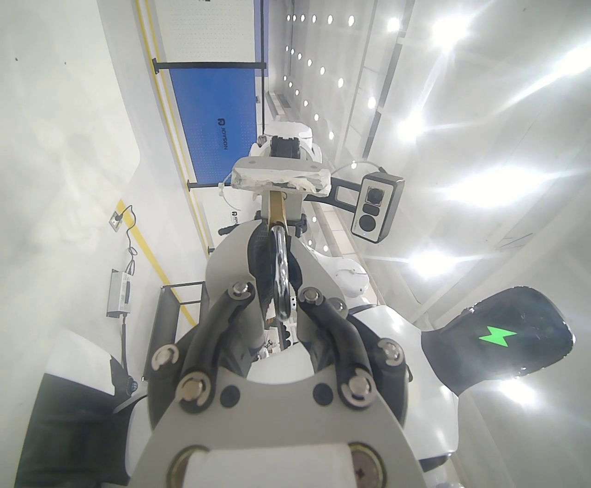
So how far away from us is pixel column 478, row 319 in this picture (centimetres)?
43.6
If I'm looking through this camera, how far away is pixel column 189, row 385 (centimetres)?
6.4
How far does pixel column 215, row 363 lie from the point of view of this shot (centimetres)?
6.8
